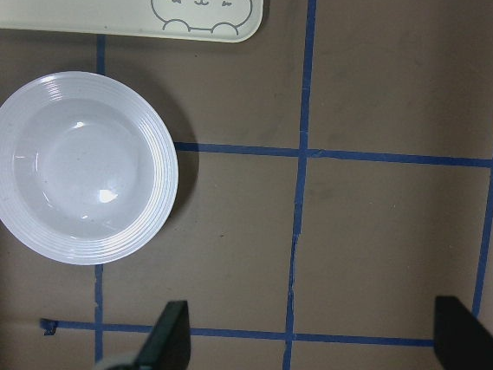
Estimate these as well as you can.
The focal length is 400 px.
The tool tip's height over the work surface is 0.335 m.
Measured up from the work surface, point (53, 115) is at 0.021 m.
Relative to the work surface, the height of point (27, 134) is 0.023 m.
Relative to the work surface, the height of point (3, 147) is 0.030 m.
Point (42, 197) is 0.016 m above the work surface.
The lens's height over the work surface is 0.486 m.
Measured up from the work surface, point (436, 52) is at 0.000 m.
